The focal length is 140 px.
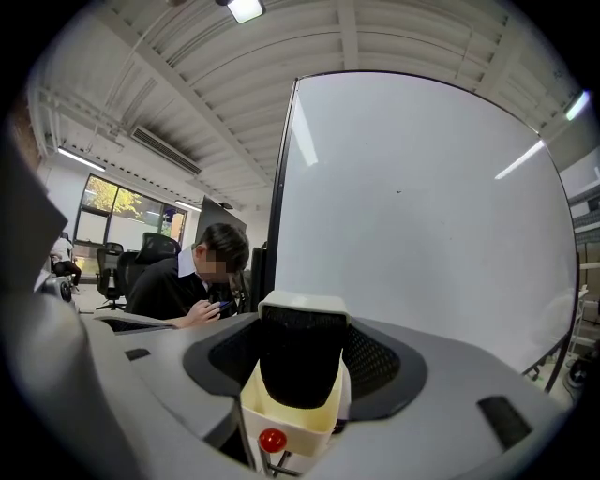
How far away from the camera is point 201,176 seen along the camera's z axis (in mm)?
3304

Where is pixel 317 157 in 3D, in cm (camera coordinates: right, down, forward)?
(3.1, -15.3, 24.5)

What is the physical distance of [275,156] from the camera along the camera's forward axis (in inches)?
115.28

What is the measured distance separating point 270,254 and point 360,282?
14.5 cm

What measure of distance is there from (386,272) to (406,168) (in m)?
0.181

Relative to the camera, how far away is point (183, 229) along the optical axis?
13.832 ft

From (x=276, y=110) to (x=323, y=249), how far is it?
2.668 m

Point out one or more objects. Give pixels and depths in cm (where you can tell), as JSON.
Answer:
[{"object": "eraser", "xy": [300, 346], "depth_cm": 8.0}, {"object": "box", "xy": [282, 421]}, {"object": "red-capped marker", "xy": [273, 440]}]

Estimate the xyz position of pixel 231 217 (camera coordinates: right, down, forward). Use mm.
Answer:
(-1039, -329, 1967)

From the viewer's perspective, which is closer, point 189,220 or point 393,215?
point 393,215

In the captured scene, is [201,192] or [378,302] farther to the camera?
[201,192]

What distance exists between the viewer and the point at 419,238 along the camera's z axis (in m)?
0.174

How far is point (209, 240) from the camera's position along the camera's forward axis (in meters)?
0.483

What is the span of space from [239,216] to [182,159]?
242.5cm

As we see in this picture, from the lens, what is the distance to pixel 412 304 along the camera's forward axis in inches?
6.30

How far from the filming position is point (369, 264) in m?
0.188

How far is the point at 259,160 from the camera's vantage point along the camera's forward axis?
10.062 ft
